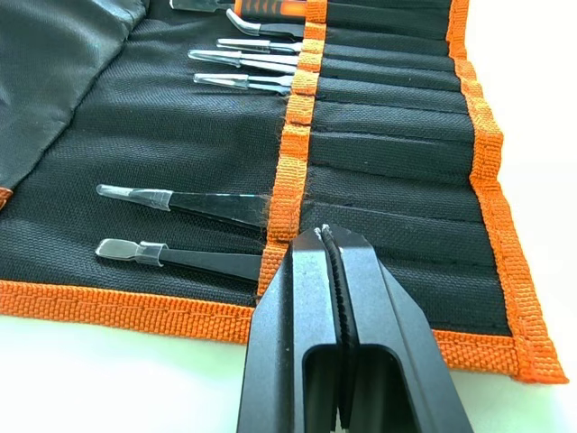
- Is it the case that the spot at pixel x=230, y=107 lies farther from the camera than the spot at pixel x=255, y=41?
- no
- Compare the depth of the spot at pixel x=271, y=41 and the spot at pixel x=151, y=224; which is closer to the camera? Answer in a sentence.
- That would be the spot at pixel x=151, y=224.
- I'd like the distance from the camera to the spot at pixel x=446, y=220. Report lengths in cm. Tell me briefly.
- About 10.9 centimeters.
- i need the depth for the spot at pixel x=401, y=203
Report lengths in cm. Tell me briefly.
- Roughly 11.3 centimeters.
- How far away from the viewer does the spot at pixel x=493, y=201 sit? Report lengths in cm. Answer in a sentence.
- It's roughly 11.6 centimeters from the lens.
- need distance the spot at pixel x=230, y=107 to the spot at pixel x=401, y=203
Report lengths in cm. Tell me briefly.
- About 7.0 centimeters apart.
